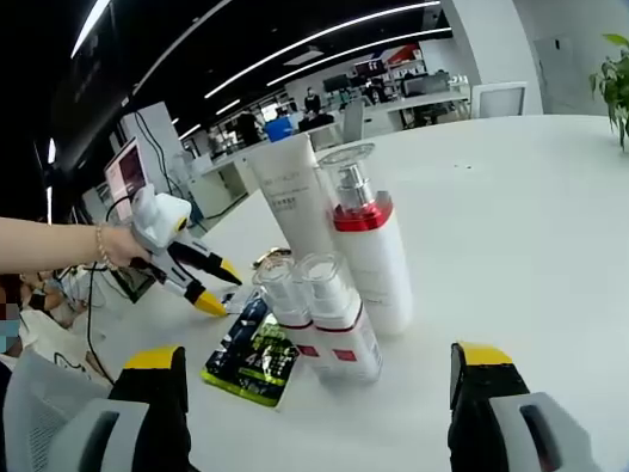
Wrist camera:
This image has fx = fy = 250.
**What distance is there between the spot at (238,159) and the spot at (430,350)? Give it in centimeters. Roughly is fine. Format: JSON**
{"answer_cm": 319}

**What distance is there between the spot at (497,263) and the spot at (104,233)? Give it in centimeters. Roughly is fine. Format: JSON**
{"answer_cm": 51}

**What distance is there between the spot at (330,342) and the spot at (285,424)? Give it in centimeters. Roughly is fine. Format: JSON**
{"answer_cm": 10}

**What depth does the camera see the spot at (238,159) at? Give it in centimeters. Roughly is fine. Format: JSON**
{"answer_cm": 299}

